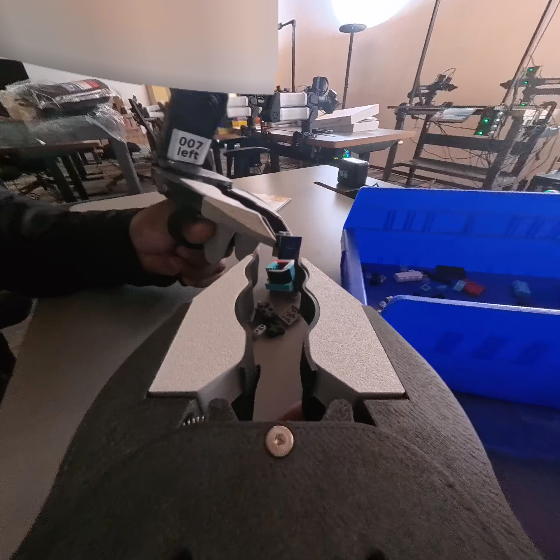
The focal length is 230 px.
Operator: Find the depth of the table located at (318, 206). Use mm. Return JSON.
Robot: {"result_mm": 525}
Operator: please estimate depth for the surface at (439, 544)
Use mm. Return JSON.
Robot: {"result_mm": 39}
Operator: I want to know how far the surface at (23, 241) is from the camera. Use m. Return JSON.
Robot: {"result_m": 0.245}
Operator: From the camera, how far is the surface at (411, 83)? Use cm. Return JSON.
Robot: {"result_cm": 323.7}
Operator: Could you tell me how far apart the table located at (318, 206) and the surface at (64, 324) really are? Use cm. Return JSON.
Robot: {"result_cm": 47.0}
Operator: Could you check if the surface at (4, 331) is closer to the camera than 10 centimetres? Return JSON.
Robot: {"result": false}
